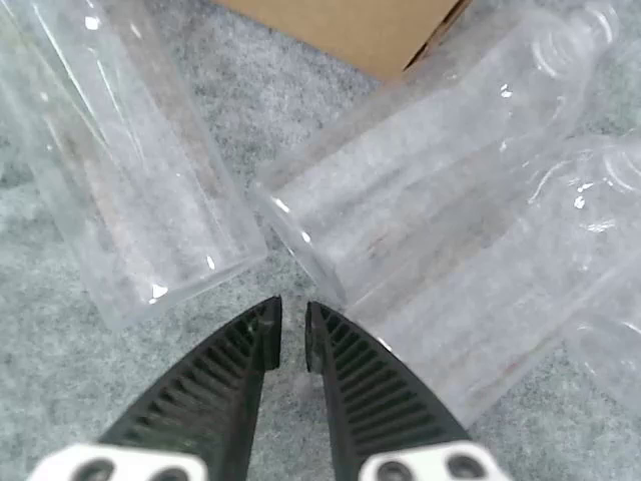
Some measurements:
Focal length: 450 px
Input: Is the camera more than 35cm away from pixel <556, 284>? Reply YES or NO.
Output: NO
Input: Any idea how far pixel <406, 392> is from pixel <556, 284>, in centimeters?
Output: ~8.1cm
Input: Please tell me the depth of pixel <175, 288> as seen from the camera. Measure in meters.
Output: ~0.130m
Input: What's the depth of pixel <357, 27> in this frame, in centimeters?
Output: ~12.4cm
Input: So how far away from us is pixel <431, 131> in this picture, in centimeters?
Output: ~13.6cm
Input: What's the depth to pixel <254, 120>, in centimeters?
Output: ~13.9cm
